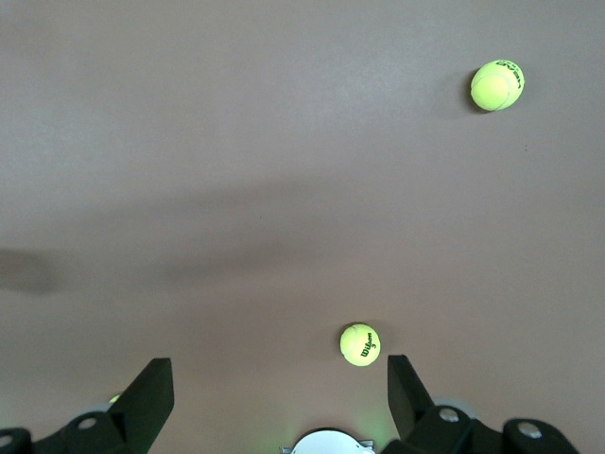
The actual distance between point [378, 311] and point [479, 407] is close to 28 cm.
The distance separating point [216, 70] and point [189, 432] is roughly 68 cm.
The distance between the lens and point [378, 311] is 64 cm.
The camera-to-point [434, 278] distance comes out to 62 cm.
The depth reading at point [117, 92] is 56 cm.
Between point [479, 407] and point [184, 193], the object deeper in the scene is point [479, 407].
